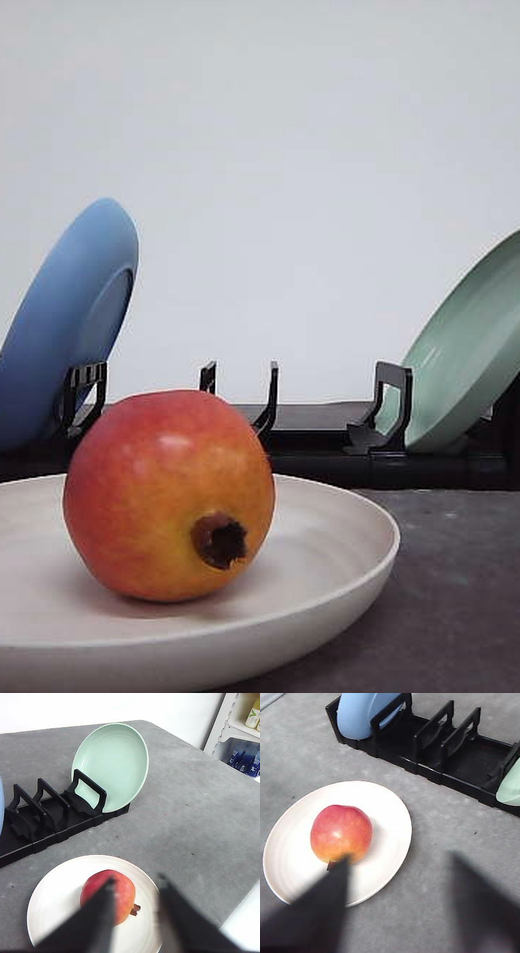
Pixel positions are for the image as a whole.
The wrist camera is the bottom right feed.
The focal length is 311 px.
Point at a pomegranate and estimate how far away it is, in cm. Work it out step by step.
Position in the image: (341, 833)
Endpoints: (310, 833), (372, 838)
Size in the image = sqrt((372 - 310)**2 + (838 - 833)**2) = 62 px
Actual size ~ 7.7 cm
Distance from the camera = focal length * actual size / size in the image = 311 * 7.7 / 62 = 38.6 cm
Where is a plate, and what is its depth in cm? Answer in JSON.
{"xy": [387, 823], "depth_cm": 44.8}
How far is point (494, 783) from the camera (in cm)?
43.6
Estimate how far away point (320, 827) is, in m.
0.377
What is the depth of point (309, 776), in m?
0.551
